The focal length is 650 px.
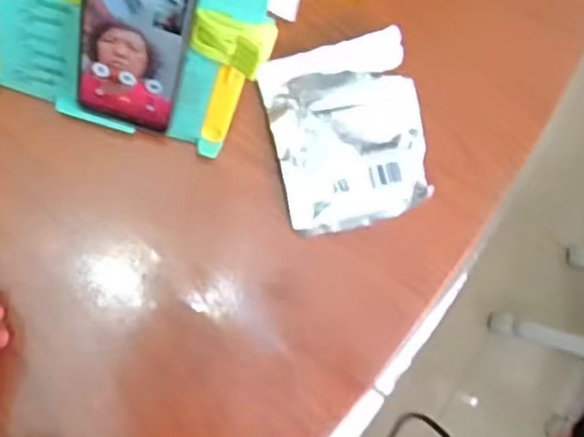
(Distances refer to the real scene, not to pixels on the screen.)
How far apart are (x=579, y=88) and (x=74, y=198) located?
1.266m

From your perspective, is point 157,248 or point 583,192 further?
point 583,192

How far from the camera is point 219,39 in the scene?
43.2 centimetres

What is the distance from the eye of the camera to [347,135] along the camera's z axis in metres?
0.542

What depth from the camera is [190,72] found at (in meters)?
0.475

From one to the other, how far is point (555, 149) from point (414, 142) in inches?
42.00

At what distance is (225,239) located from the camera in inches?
21.45

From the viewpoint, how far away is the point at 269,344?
21.40 inches

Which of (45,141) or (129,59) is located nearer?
(129,59)

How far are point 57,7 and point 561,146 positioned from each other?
4.312 feet

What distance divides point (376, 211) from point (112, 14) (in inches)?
10.22

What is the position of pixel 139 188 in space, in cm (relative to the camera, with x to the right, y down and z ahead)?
(-12.7, -2.5, 53.3)

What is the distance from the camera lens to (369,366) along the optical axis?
54.7 centimetres

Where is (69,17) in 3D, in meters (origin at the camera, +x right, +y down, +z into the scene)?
(-0.158, -0.143, 0.446)

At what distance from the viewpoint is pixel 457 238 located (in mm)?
575

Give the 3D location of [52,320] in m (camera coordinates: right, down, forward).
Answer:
(-0.192, 0.082, 0.513)

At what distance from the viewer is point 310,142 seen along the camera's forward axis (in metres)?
0.541

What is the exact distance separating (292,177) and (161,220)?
0.115 metres

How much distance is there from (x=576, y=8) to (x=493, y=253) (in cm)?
96.3

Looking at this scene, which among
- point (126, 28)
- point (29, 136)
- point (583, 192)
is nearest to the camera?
point (126, 28)

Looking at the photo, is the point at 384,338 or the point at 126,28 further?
the point at 384,338

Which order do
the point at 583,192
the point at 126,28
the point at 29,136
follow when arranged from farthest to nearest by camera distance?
the point at 583,192
the point at 29,136
the point at 126,28

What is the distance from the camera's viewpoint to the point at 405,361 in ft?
1.854
